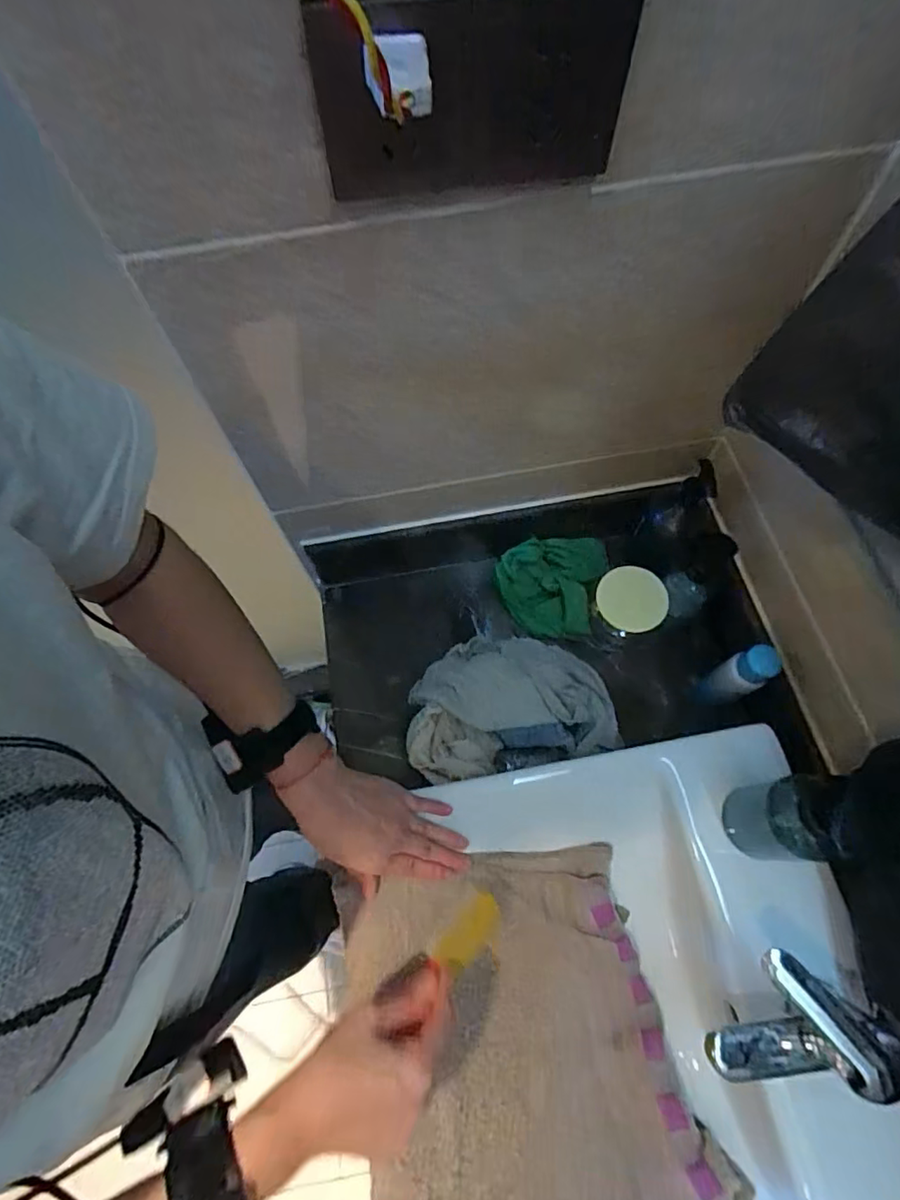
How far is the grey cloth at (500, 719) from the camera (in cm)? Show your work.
Edges: (405, 740), (611, 699)
Real size ≈ 25.1 cm
Size in pixels = √((611 − 405)² + (740 − 699)²) = 210 px
Focal length ≈ 560 px
Depth = focal length × real size ÷ size in pixels = 560 × 25.1 ÷ 210 = 66.9 cm
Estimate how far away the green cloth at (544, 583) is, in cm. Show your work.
Edges: (494, 569), (608, 569)
Real size ≈ 15.4 cm
Size in pixels = 608 − 494 = 114 px
Depth = focal length × real size ÷ size in pixels = 560 × 15.4 ÷ 114 = 75.6 cm
